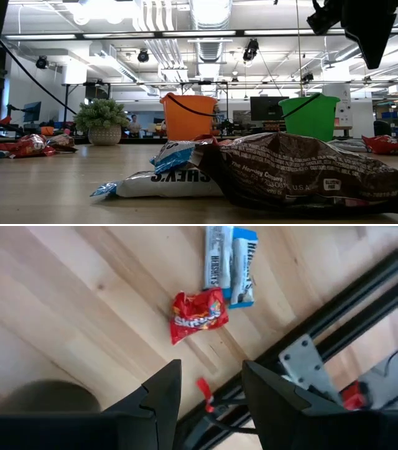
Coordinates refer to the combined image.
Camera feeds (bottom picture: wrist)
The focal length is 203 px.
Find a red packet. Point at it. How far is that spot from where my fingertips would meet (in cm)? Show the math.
Where the fingertips would meet: at (218, 371), depth ≈ 10.9 cm
Red packet: at (199, 315), depth ≈ 22.2 cm
Ahead = object depth - fingertip depth = 22.2 - 10.9 = 11.3 cm
Right of the fingertips ≈ -0.9 cm
Down from the fingertips ≈ -4.2 cm
Distance = √(ahead² + right² + down²) = √(11.3² + (-0.9)² + (-4.2)²) = 12.1 cm
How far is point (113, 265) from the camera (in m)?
0.208
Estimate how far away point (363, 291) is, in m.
0.273
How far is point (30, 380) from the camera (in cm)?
23.3
